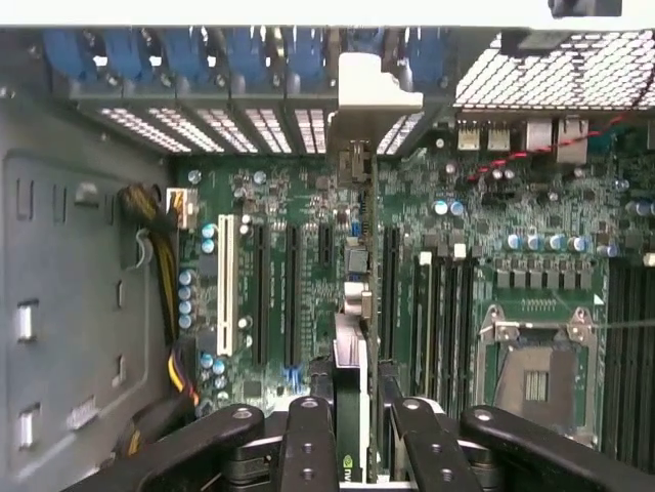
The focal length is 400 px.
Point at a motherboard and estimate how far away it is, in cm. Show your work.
Position in the image: (496, 246)
Edges: (180, 282), (609, 282)
Span in pixels = 609 - 180 = 429 px
True span: about 27.1 cm
Depth = focal length * true span / span in pixels = 400 * 27.1 / 429 = 25.3 cm
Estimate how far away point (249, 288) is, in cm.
25.8
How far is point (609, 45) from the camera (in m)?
0.14
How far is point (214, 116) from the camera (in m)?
0.17
